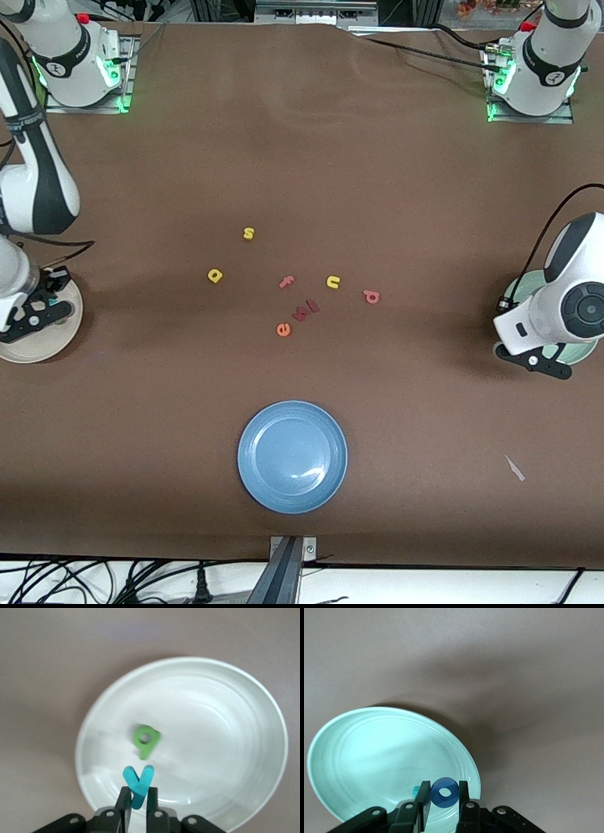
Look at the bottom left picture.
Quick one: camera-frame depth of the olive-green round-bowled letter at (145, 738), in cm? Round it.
20 centimeters.

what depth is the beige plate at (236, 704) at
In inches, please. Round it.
7 inches.

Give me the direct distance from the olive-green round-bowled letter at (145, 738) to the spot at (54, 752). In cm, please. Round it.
9 centimeters.

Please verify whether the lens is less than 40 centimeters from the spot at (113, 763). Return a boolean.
True

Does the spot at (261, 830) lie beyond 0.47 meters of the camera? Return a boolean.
False

